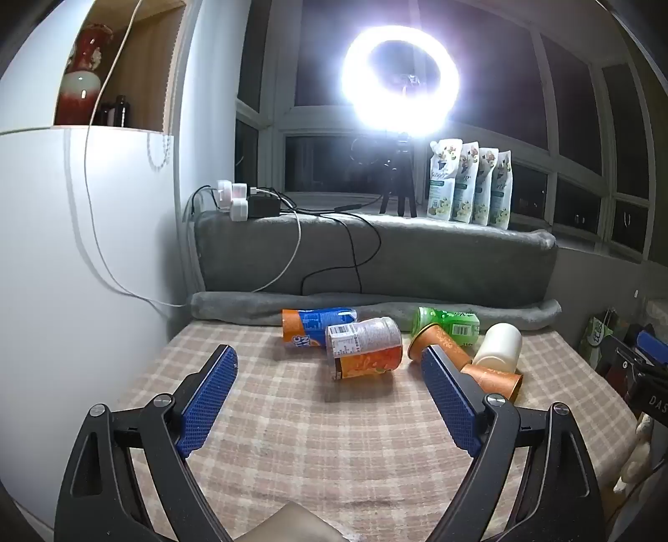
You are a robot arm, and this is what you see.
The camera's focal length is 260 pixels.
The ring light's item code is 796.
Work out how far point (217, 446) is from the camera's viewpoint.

About 0.224 meters from the camera.

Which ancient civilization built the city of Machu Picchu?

Machu Picchu was built by the Inca.

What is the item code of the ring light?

796

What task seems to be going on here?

Picking up or sorting cans and cups

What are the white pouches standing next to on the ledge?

They are standing next to the tripod of the ring light.

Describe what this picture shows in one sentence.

Two robot gripper arms with blue pads face a checkered cloth holding several cans and cups, with a lit ring light and a row of pouches on a ledge by the windows behind.

